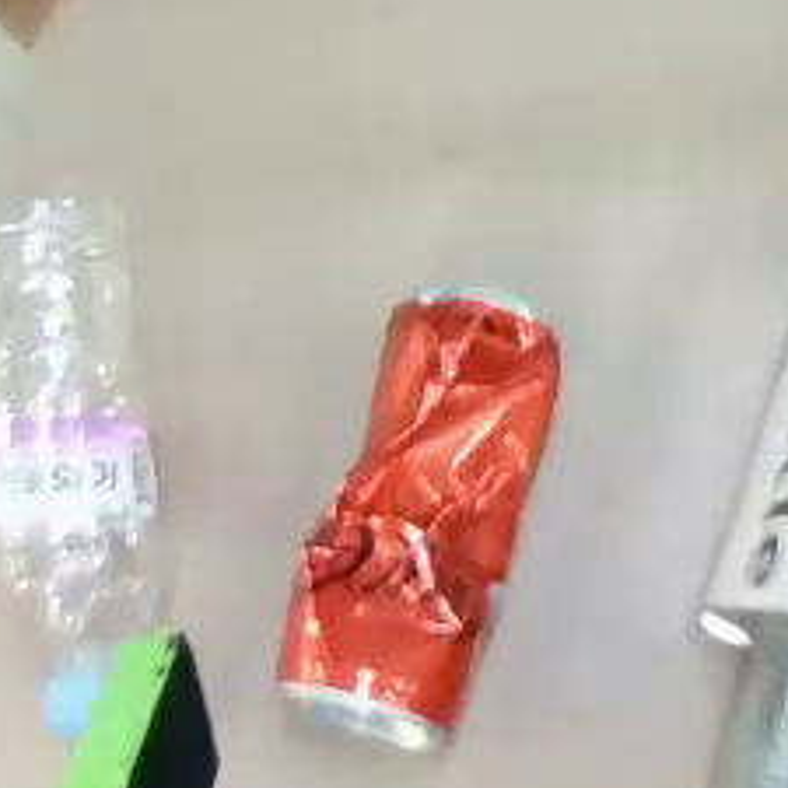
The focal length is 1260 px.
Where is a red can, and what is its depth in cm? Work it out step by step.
Position in the image: (422, 516)
Endpoints: (340, 487), (516, 546)
Apparent span = √((516 - 340)² + (546 - 487)²) = 186 px
Physical span ≈ 5.4 cm
Depth = focal length × physical span / apparent span = 1260 × 5.4 / 186 = 36.6 cm
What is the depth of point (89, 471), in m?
0.363
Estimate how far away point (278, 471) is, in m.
0.403
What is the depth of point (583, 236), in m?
0.411
